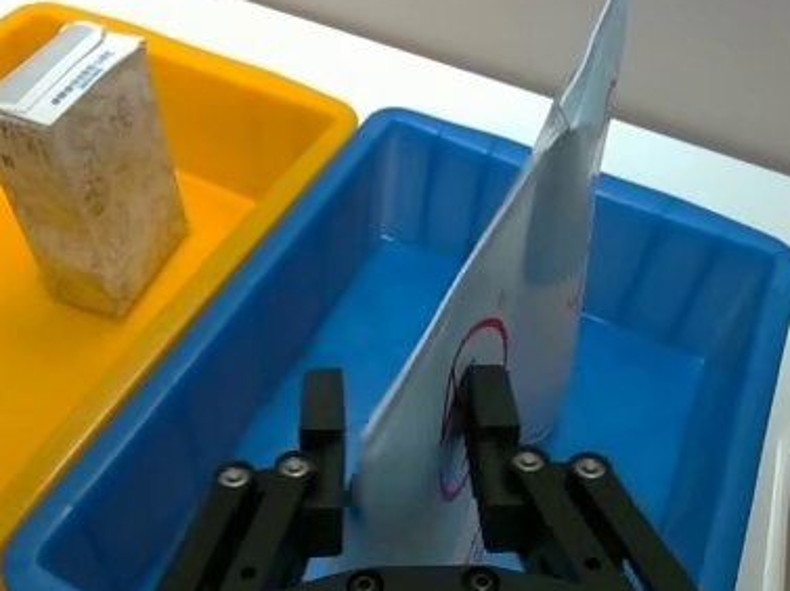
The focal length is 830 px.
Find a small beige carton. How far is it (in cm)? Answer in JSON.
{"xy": [72, 133], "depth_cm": 28.8}
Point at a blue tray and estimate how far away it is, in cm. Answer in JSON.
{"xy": [688, 304], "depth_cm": 34.1}
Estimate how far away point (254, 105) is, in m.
0.363
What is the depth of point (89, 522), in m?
0.230
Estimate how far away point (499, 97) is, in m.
0.486
